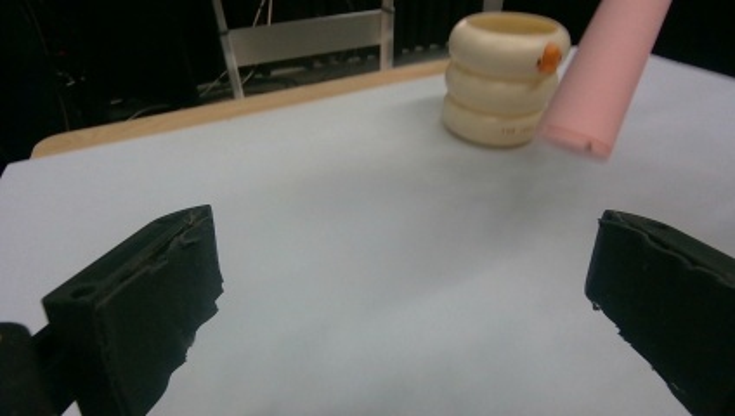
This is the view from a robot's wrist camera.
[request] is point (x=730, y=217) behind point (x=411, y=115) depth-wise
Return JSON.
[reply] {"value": false}
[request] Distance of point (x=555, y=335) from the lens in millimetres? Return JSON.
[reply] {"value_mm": 205}
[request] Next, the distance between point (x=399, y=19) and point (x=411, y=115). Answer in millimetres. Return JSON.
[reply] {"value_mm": 2131}
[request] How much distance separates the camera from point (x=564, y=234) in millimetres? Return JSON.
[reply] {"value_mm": 265}
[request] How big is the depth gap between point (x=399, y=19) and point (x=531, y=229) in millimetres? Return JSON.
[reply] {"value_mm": 1998}
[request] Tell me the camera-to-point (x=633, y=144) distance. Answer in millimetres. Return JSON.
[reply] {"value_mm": 359}
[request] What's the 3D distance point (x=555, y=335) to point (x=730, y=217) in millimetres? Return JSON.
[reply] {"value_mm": 192}
